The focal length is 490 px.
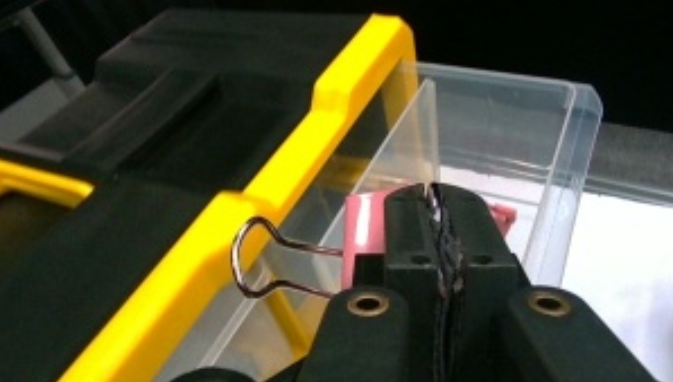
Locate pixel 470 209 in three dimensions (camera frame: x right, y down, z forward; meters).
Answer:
(0.029, 0.004, 0.101)

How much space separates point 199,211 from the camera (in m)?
0.164

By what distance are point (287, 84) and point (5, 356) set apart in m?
0.134

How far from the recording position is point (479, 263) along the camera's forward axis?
0.082m

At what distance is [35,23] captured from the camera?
1450mm

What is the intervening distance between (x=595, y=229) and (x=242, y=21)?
417mm

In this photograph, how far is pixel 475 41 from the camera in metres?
1.320

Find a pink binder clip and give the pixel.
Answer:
(362, 236)

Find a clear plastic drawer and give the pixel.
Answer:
(520, 127)

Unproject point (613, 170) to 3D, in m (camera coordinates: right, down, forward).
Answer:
(0.788, -0.059, 1.324)

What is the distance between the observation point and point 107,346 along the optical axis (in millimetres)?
134

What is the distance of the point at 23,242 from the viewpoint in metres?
0.198

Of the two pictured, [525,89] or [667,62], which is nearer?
[525,89]

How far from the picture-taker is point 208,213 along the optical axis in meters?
0.162

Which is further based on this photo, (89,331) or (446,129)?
(446,129)

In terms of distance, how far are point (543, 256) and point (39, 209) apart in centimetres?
19.6

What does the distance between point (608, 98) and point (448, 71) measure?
4.123 ft

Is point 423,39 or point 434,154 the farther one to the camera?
point 423,39

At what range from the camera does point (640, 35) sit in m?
1.103
